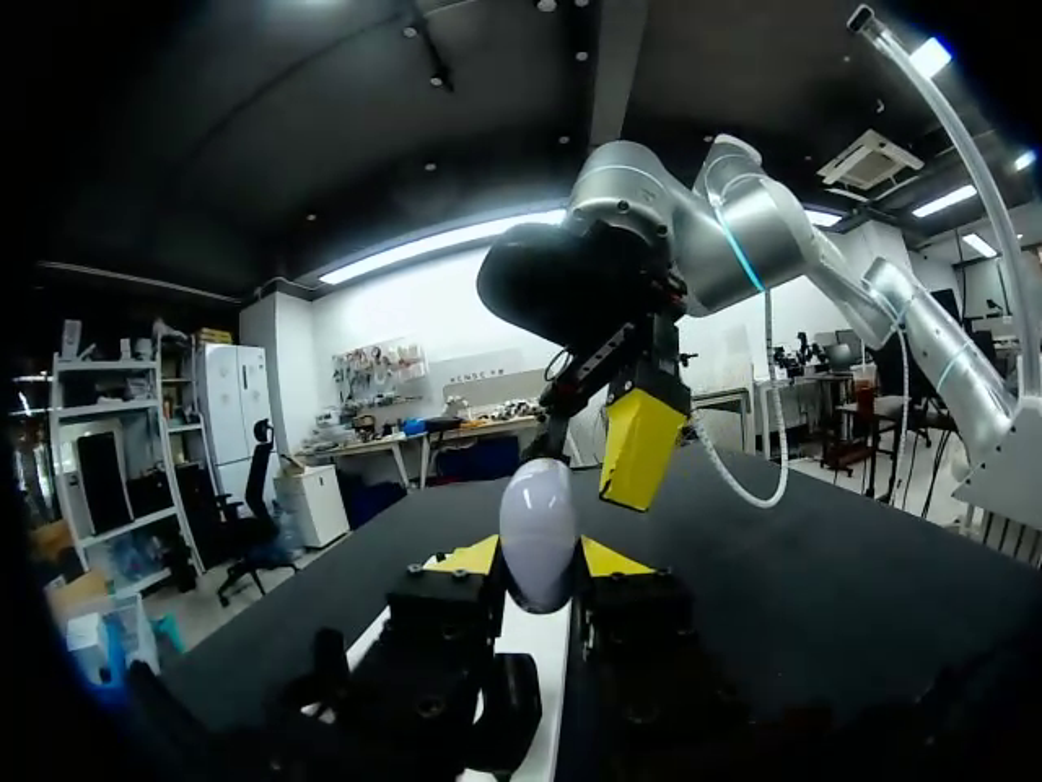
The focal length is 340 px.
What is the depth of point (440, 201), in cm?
274.0
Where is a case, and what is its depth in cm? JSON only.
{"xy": [538, 525], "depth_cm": 10.4}
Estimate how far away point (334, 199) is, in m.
2.548
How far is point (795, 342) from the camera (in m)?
2.823
